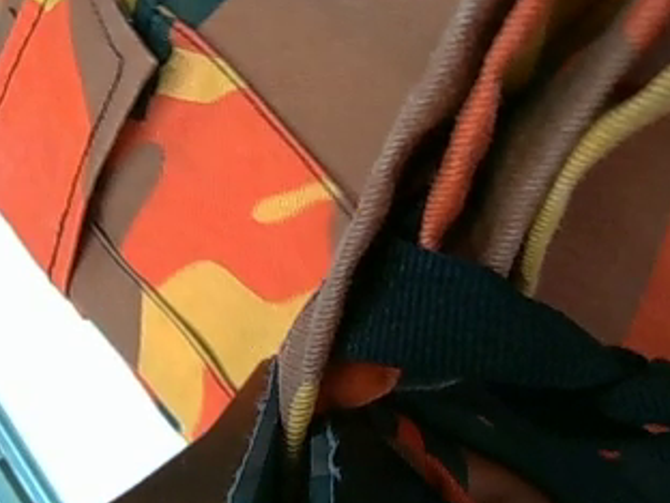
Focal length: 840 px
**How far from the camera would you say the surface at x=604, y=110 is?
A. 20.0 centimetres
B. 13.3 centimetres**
B

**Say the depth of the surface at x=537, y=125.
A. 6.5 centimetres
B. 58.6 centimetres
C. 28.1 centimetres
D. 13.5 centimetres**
D

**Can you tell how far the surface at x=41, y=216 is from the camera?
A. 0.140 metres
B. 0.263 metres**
B

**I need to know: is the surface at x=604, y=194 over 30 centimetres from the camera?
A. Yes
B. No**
B

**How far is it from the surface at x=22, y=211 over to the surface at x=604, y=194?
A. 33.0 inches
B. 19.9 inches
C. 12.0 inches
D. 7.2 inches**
D

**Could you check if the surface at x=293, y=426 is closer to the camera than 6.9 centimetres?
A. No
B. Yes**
A

